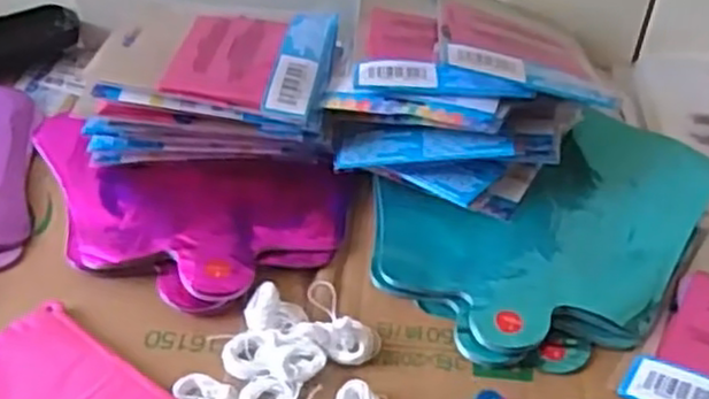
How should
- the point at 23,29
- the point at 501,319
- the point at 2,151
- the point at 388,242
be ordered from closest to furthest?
1. the point at 501,319
2. the point at 388,242
3. the point at 2,151
4. the point at 23,29

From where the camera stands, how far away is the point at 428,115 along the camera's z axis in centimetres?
52.7

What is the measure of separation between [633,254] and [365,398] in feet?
0.65

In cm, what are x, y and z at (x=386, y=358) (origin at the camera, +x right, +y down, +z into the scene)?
(1.8, 9.0, 47.0)

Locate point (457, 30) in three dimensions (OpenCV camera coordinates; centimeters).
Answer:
(7.0, -11.4, 56.2)

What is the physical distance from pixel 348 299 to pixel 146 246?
0.424 feet

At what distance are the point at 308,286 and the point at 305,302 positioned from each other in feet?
0.05

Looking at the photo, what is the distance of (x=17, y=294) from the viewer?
49.7 cm

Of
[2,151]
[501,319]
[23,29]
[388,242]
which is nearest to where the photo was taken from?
[501,319]

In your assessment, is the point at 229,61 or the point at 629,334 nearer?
the point at 629,334

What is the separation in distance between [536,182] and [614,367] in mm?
149

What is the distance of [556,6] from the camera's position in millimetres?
750

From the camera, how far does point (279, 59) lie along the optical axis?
21.92 inches

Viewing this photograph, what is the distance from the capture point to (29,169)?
580 mm

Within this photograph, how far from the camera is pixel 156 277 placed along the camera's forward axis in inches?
19.68

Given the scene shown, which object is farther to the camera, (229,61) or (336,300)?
(229,61)

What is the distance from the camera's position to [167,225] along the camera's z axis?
0.52 metres

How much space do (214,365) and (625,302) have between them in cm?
24.3

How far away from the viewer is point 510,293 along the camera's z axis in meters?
0.49

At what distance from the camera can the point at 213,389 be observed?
1.453 ft

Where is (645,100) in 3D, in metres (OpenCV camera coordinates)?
(0.223, -0.076, 0.636)

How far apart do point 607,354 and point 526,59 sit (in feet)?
0.66

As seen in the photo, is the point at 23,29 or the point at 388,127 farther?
the point at 23,29
